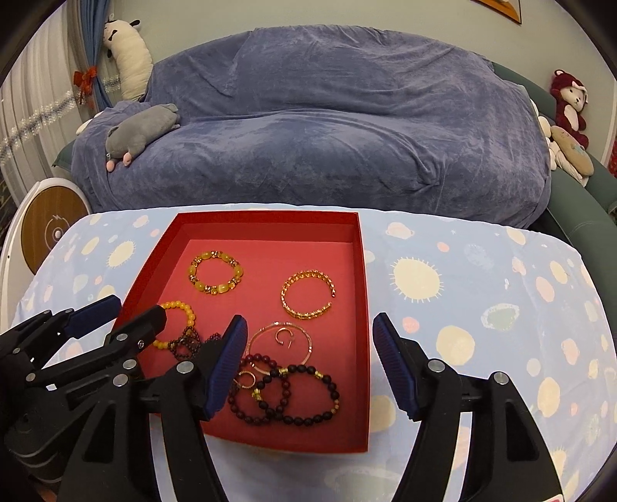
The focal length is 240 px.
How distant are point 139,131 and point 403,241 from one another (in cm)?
112.0

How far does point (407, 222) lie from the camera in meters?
0.330

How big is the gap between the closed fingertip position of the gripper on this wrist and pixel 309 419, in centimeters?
9.6

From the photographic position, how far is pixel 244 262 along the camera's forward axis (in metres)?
0.288

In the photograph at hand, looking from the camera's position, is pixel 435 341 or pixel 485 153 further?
pixel 485 153

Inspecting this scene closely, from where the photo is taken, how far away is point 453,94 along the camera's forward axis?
0.755 m

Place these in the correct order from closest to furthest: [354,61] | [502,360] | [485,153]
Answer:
[502,360], [485,153], [354,61]

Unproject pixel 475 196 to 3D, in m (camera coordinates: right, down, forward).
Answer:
(0.584, -0.223, 0.673)

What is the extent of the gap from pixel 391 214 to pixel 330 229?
11.5 centimetres

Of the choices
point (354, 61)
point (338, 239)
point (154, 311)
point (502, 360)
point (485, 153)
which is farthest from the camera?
point (354, 61)

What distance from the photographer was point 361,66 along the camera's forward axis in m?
0.804

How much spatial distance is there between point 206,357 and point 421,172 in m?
0.781

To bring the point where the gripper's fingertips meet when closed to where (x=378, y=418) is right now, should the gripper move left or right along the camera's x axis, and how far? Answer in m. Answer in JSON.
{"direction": "right", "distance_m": 0.056}

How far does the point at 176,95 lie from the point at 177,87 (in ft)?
0.183

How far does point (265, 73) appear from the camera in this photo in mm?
863

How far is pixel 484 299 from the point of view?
0.763ft

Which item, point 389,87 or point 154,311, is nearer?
point 154,311

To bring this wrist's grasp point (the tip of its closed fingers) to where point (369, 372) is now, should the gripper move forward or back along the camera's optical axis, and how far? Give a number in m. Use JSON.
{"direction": "forward", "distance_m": 0.019}

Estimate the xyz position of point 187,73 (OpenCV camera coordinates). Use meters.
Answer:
(-0.706, -1.077, 0.928)

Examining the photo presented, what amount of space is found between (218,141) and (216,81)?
1.904ft

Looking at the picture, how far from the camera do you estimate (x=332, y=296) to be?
247mm

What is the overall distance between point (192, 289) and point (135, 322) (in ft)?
0.519

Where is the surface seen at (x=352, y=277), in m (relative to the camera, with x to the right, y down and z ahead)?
(0.048, 0.020, 0.266)

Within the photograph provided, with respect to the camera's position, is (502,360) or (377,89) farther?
(377,89)

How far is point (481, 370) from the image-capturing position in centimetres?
17.7

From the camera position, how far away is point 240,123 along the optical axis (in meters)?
0.871

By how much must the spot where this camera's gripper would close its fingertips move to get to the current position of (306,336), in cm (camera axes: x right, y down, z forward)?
(-0.4, 3.5, 8.9)
